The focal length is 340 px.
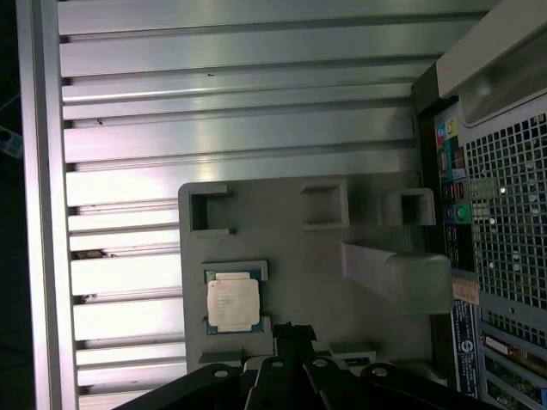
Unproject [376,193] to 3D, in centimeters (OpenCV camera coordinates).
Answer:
(9.2, -1.0, 30.5)

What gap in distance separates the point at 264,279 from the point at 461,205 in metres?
0.169

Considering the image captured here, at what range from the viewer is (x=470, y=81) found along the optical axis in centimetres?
23.0

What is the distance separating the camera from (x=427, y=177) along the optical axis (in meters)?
0.297

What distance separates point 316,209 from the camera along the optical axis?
302 millimetres

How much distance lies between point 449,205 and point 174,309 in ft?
0.834

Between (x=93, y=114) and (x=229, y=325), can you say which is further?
(x=93, y=114)

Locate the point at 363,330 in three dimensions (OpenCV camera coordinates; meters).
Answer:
(0.079, 0.111, 0.298)

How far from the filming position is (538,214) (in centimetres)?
19.2

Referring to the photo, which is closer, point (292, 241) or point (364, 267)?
point (364, 267)

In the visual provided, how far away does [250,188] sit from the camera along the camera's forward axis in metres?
0.302

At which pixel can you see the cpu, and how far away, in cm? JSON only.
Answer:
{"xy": [233, 302], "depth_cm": 28.2}

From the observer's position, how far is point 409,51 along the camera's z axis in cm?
31.8

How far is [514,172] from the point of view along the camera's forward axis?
21.1cm

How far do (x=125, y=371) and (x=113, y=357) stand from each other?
0.055ft

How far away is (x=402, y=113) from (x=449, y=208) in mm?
97

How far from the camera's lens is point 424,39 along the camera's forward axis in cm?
31.9
